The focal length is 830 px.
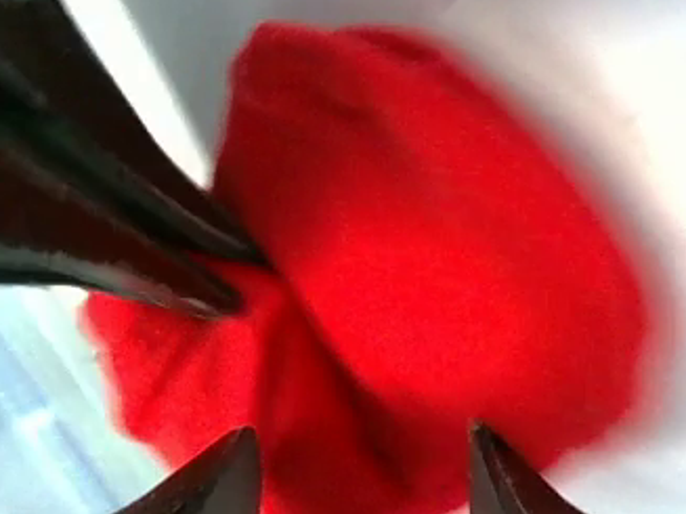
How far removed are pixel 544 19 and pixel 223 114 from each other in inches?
2.87

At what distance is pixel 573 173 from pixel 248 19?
0.064m

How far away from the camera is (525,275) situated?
12.5 centimetres

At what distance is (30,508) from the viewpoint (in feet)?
1.285

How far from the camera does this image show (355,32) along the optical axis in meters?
0.130

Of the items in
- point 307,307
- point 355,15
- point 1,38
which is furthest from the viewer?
point 307,307

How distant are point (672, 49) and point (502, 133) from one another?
26mm

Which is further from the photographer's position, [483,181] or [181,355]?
[181,355]

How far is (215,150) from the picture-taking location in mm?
170

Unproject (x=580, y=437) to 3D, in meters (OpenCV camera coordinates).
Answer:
(0.039, 0.029, 0.131)

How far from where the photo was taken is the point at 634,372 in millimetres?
122

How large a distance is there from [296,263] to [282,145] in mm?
22

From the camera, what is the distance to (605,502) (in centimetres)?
14.1

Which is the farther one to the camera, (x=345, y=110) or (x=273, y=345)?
(x=273, y=345)

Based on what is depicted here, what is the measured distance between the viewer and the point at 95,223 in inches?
4.94

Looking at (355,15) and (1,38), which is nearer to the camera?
(1,38)

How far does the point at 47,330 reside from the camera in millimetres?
272

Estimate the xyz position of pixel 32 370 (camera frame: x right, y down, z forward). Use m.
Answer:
(-0.111, 0.041, 0.297)

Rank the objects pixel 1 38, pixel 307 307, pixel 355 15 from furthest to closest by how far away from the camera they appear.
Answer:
pixel 307 307, pixel 355 15, pixel 1 38

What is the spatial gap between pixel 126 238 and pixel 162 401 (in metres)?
0.052

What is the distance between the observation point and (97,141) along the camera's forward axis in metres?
0.122

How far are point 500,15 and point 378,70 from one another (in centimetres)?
1.9

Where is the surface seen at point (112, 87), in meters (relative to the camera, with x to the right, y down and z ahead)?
(-0.033, -0.024, 0.124)
